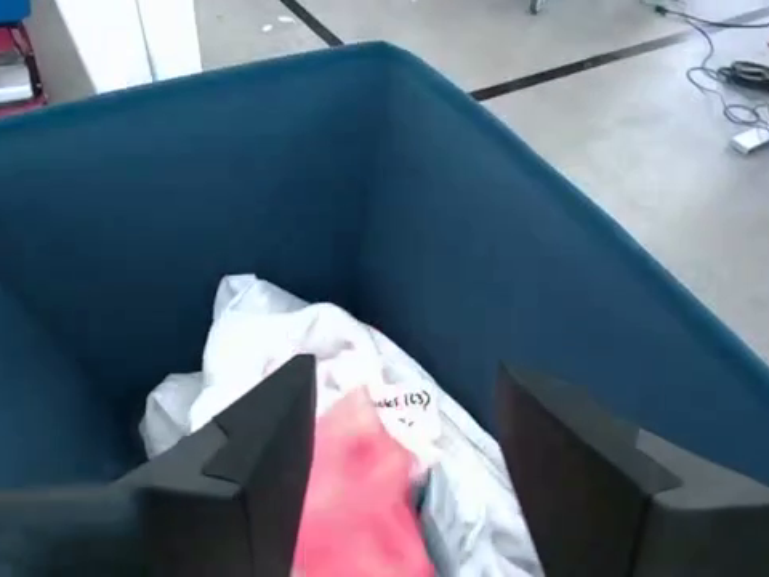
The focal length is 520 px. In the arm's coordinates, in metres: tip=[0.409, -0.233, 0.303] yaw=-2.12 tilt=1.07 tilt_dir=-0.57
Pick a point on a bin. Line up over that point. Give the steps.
Bin: at (313, 170)
Going straight down, the gripper lands at: (374, 553)
Gap right in the picture ≈ -0.036 m
Gap up in the picture ≈ 0.209 m
Picture right, in the arm's axes = (cos(yaw), sin(yaw)) = (cos(-2.12), sin(-2.12)) = (-0.522, -0.853)
Picture up, in the arm's axes = (-sin(yaw), cos(yaw)) = (0.853, -0.522)
Move = gap right * picture right + gap up * picture up = -0.036 * (-0.522, -0.853) + 0.209 * (0.853, -0.522) = (0.197, -0.078) m
New position = tip + move = (0.409, -0.233) + (0.197, -0.078) = (0.606, -0.311) m
Distance to move = sqrt(0.197^2 + (-0.078)^2) = 0.212 m
Already lined up (within 0.02 m)? 0.212 >= 0.02, so no
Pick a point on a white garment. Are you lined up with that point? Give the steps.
White garment: at (269, 327)
Going straight down, the gripper lands at: (374, 553)
Gap right in the picture ≈ -0.064 m
Gap up in the picture ≈ 0.147 m
Picture right, in the arm's axes = (cos(yaw), sin(yaw)) = (cos(-2.12), sin(-2.12)) = (-0.522, -0.853)
Picture up, in the arm's axes = (-sin(yaw), cos(yaw)) = (0.853, -0.522)
Move = gap right * picture right + gap up * picture up = -0.064 * (-0.522, -0.853) + 0.147 * (0.853, -0.522) = (0.159, -0.022) m
New position = tip + move = (0.409, -0.233) + (0.159, -0.022) = (0.568, -0.255) m
Distance to move = sqrt(0.159^2 + (-0.022)^2) = 0.161 m
Lined up (within 0.02 m)? 0.161 >= 0.02, so no
